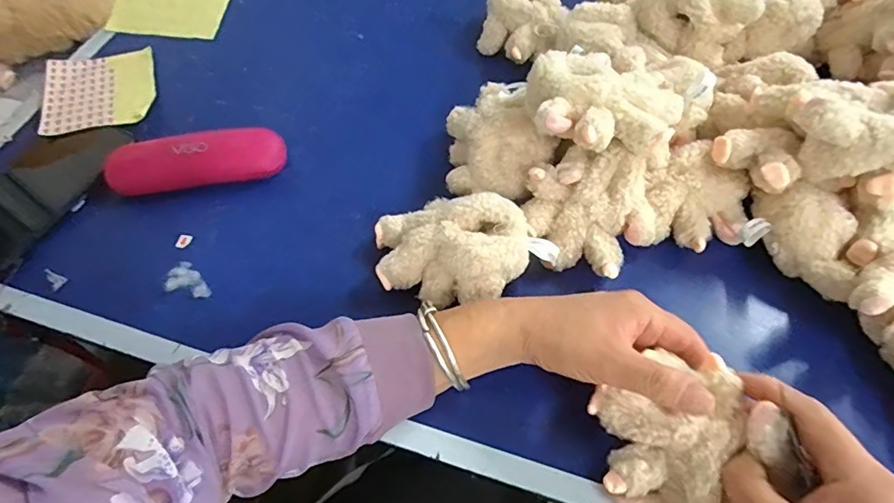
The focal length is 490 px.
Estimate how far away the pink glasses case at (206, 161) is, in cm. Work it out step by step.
Edges: (103, 173), (286, 147)
Physical size ≈ 17.0 cm
Size in pixels = √((286 - 103)² + (173 - 147)²) = 185 px
Distance = focal length × physical size / size in pixels = 490 × 17.0 / 185 = 45.0 cm
